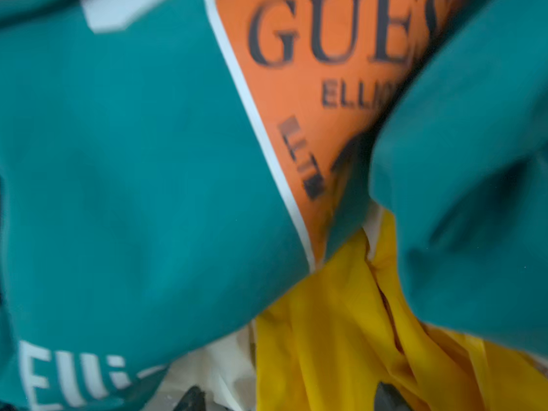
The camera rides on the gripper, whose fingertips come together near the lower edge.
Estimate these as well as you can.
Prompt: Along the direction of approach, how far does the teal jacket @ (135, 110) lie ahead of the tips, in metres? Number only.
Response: 0.031

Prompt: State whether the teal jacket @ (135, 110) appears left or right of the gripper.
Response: left

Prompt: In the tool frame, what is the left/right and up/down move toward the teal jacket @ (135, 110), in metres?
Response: left: 0.045; up: 0.072

